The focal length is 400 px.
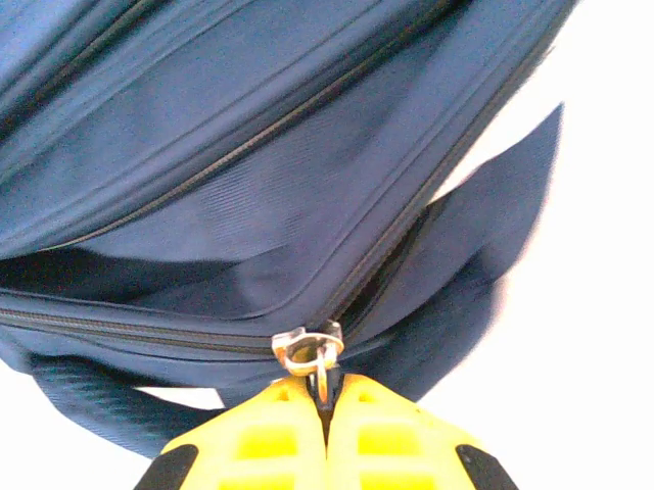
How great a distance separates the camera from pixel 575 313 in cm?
16.2

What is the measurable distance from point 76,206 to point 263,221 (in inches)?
1.92

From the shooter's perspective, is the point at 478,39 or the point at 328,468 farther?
the point at 478,39

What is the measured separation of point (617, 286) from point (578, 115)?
76 millimetres

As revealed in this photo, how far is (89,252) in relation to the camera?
0.381 ft

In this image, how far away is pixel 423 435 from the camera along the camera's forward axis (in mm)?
66

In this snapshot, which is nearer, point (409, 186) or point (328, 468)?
point (328, 468)

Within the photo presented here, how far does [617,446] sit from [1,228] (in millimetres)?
218

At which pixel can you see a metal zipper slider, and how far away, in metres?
[306,347], 0.097 metres

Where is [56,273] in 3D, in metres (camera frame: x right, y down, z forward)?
(-0.081, 0.007, 0.118)

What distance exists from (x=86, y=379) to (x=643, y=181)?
0.22m

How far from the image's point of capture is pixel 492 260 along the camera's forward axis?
0.17 metres

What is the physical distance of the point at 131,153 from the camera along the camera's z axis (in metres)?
0.10

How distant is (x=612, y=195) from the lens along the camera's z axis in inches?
6.55

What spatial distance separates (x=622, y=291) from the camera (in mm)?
159

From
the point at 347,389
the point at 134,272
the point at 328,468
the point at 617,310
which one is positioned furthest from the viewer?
the point at 617,310

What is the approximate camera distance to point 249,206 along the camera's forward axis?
10.7 cm

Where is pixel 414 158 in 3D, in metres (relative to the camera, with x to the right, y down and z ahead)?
(0.020, -0.021, 0.092)

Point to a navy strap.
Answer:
(491, 235)
